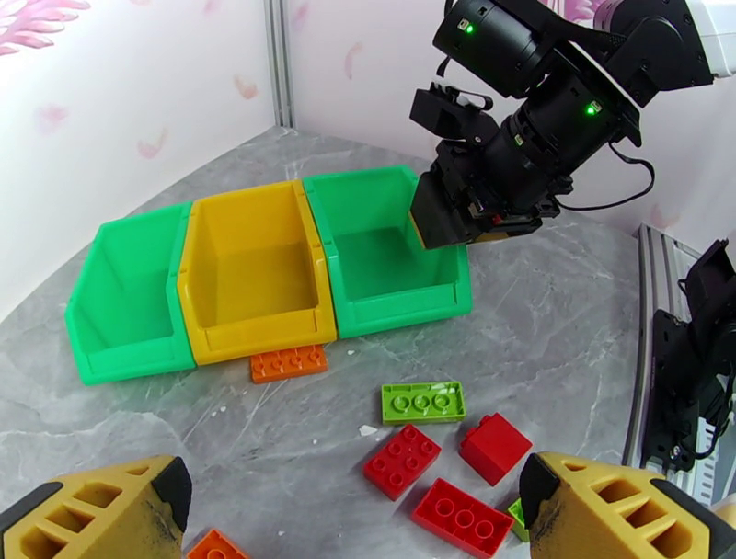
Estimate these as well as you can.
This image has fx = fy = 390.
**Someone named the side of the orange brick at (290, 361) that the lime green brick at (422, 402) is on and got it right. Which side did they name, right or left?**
right

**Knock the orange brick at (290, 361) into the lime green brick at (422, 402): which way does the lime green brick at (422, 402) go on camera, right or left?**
right

